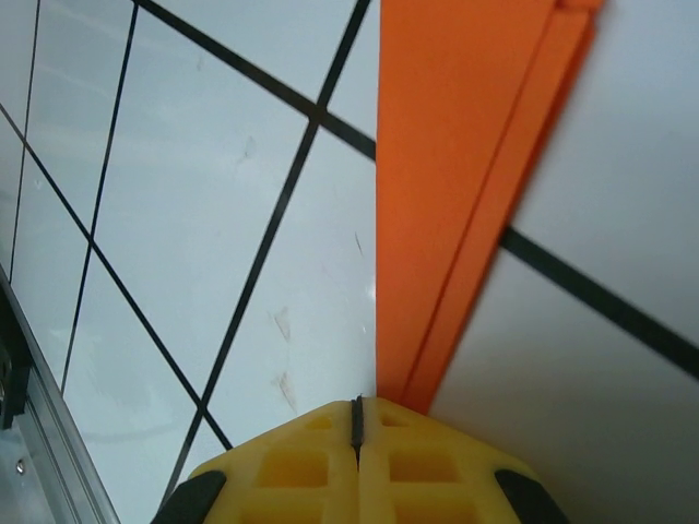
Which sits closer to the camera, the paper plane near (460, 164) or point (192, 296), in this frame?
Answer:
paper plane near (460, 164)
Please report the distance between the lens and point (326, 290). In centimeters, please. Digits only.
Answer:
10.3
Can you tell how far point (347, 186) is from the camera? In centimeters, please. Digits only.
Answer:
9.6
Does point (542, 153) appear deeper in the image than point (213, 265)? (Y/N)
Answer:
N
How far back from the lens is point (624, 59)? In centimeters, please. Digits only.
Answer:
6.2
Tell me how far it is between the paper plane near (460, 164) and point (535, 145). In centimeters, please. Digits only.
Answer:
1.3
